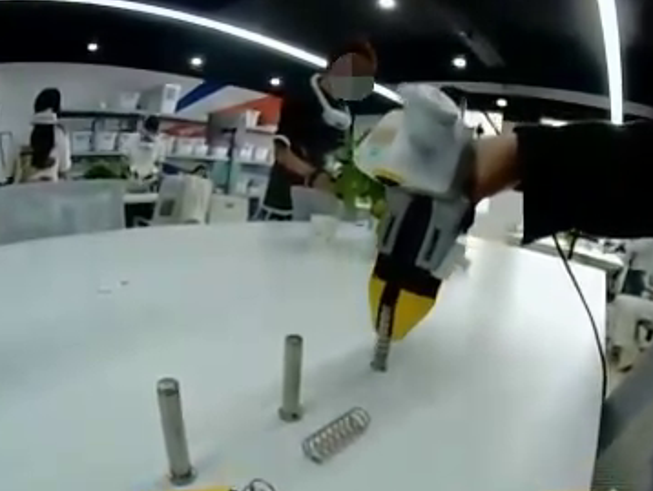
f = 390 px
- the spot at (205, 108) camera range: 4520 mm
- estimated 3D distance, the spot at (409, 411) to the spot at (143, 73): 5028 mm
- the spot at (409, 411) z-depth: 262 mm
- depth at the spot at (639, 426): 204 mm
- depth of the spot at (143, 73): 4055 mm
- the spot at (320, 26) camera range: 3858 mm
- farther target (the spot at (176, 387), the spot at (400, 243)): the spot at (400, 243)
